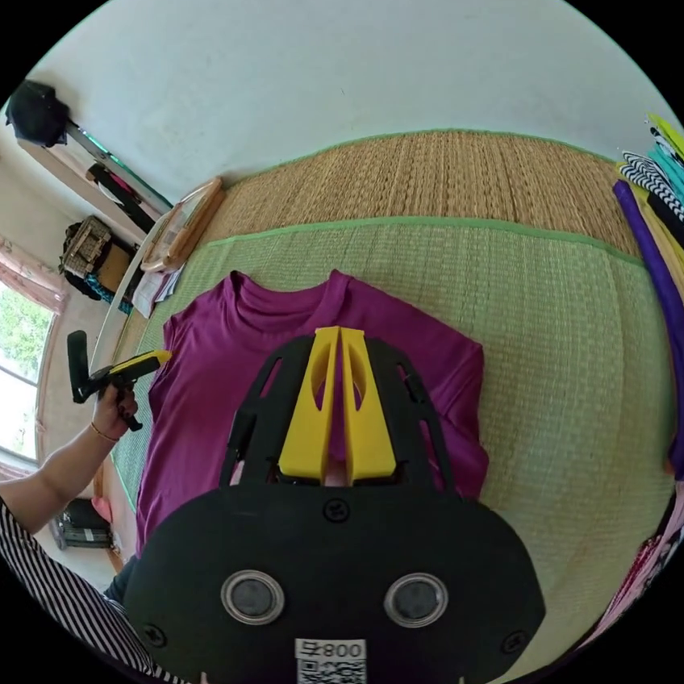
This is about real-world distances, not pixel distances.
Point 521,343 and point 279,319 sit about 31.2 centimetres from each other.
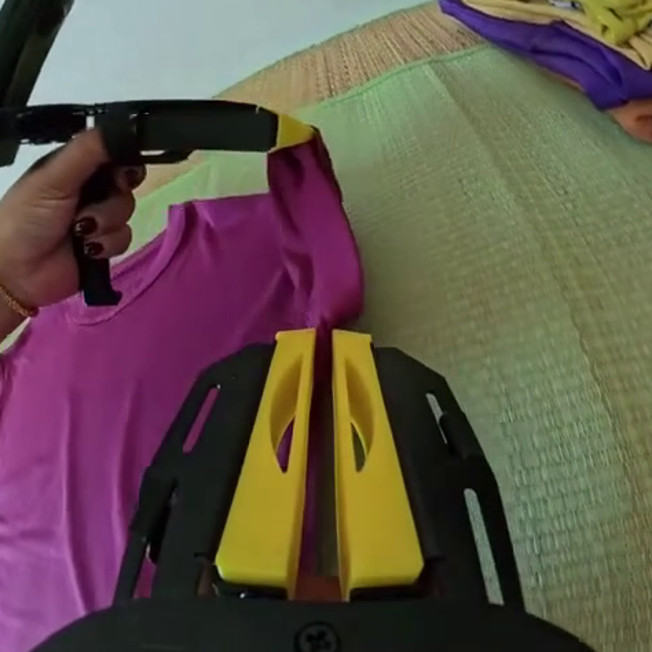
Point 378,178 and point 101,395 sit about 35.7 centimetres from each other.
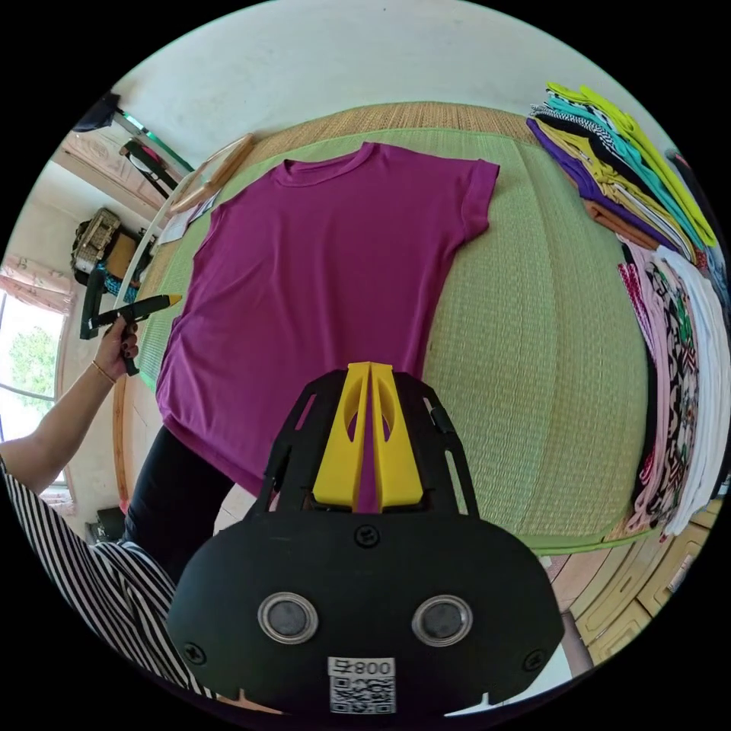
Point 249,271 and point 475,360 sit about 43.1 centimetres from each other.
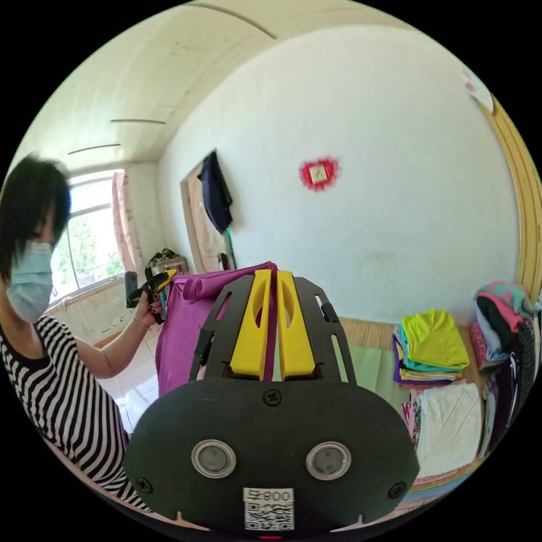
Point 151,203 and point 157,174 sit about 70.3 centimetres from each other.
